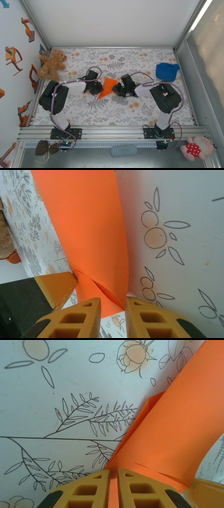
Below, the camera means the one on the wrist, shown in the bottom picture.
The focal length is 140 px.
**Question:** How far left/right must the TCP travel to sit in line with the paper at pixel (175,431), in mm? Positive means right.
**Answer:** 48

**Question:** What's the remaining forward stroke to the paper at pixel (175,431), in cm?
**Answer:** 2.6

